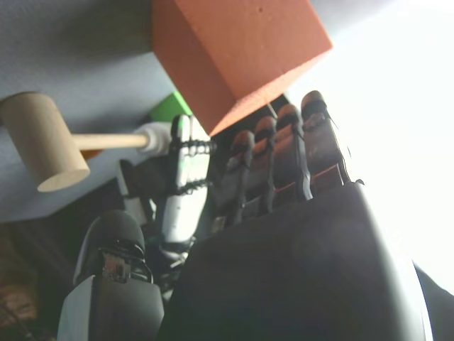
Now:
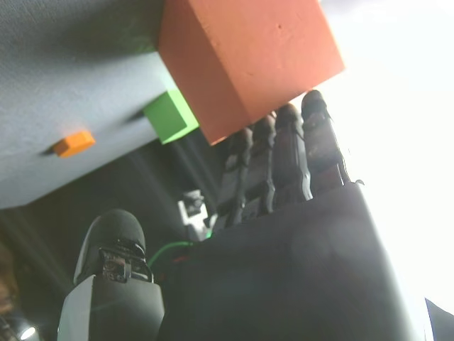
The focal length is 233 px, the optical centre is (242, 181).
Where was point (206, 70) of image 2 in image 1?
[193, 58]
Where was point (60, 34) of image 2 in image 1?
[58, 34]
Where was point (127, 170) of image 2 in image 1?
[142, 179]
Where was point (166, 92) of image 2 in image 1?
[171, 95]
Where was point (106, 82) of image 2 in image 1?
[108, 84]
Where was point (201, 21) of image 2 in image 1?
[182, 9]
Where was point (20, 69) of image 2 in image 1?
[26, 70]
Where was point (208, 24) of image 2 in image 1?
[189, 11]
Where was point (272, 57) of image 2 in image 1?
[254, 39]
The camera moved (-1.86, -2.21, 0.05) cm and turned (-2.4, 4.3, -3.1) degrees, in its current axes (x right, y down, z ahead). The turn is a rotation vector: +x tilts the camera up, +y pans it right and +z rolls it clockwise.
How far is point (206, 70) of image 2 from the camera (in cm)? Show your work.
Match in image 1: (193, 58)
Lens distortion: small
With the camera's turn undone = (193, 58) rotated by (2.4, -4.3, 3.1) degrees = (180, 40)
Shift in y = 40 − 70 = -30 px
Pixels from centre = 40 − 181 = -141 px
Depth = (focal length × move down − pixels from centre × move ahead) ÷ shift = (233 × (-2.21) − (-141) × 0.05) ÷ (-30) = (-514.93 − (-7.05)) ÷ (-30) = -507.88 ÷ (-30) = 16.9 cm
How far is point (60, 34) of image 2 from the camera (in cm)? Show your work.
Match in image 1: (58, 34)
Lens distortion: too large to triangulate
Depth by eye ≈ 13.9 cm
